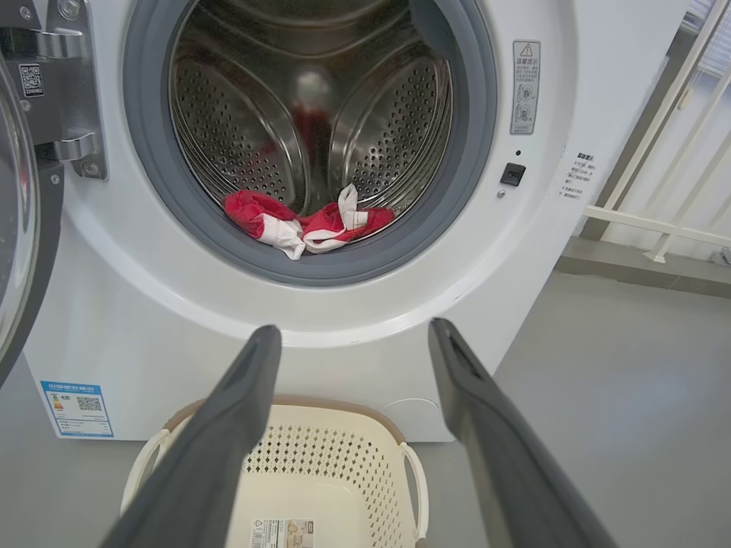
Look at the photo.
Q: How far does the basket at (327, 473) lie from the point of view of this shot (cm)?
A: It's roughly 51.2 centimeters from the lens.
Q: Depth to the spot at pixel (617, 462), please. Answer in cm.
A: About 62.4 centimeters from the camera.
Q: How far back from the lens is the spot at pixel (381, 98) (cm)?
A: The depth is 56.1 centimeters.
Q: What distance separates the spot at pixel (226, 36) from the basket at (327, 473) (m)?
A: I'd say 0.611 meters.
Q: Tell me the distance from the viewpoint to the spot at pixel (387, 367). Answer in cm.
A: That's 46.8 centimeters.
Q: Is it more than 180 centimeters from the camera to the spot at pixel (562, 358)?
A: No
